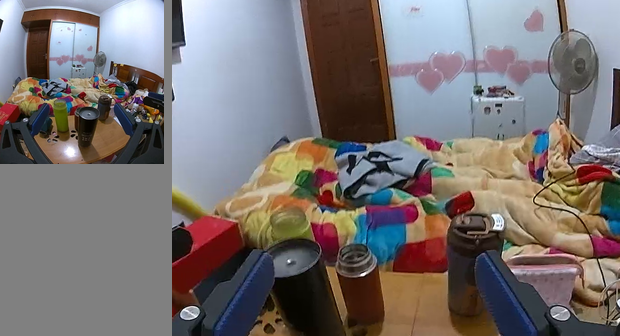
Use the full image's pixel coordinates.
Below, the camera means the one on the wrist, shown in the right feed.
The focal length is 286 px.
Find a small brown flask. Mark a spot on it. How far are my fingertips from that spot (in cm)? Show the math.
Where the fingertips would meet: at (374, 258), depth ≈ 12.9 cm
Small brown flask: at (360, 284), depth ≈ 37.5 cm
Forward = object depth − fingertip depth = 37.5 − 12.9 = 24.6 cm
Right of the fingertips ≈ -1.7 cm
Down from the fingertips ≈ 10.8 cm
Total distance = √(forward² + right² + down²) = √(24.6² + (-1.7)² + 10.8²) = 26.9 cm
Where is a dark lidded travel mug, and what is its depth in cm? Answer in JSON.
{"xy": [468, 266], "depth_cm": 35.3}
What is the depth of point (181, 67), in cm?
135.2
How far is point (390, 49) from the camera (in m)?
2.146
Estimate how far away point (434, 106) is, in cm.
225.5
